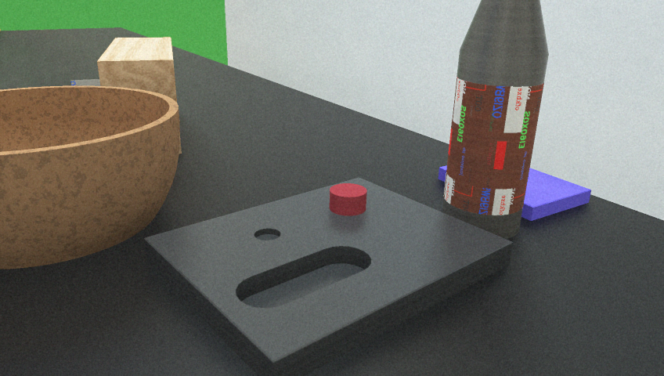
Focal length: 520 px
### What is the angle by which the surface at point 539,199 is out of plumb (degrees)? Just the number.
90

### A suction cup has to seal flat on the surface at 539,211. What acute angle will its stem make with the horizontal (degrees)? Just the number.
0

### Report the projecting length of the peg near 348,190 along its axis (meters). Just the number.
0.011

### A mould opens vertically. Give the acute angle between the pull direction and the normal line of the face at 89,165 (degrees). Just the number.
87

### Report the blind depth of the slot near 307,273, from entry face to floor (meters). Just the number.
0.009

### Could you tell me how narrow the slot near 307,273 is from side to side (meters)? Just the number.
0.025

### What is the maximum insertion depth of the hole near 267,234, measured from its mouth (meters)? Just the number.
0.003

